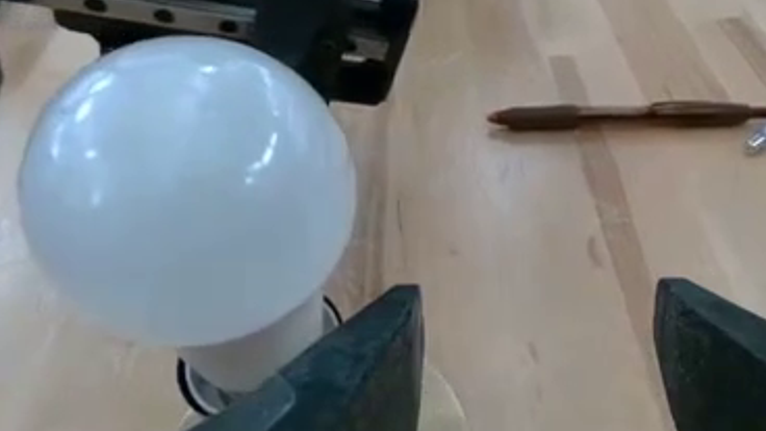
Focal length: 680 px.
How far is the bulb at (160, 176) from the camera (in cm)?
11.9
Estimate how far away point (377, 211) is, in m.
0.304
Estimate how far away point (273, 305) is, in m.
0.125
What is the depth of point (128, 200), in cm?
11.0
